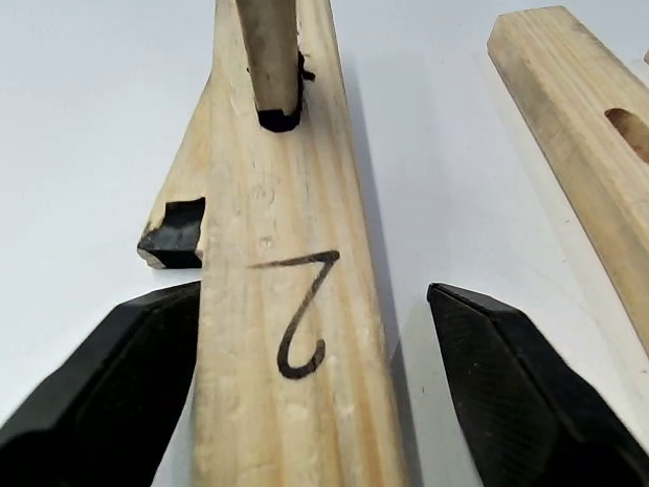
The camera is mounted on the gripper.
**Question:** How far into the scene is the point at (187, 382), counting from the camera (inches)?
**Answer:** It's roughly 3 inches from the lens.

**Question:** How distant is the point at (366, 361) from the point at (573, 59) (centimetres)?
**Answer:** About 17 centimetres, straight-line.

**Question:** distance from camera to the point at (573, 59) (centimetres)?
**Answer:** 14 centimetres from the camera.

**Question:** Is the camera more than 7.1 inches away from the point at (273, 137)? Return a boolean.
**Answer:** false

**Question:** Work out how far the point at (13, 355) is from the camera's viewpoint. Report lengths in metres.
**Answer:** Its depth is about 0.09 metres.

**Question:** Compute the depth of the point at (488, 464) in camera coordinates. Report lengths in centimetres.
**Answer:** I'd say 6 centimetres.

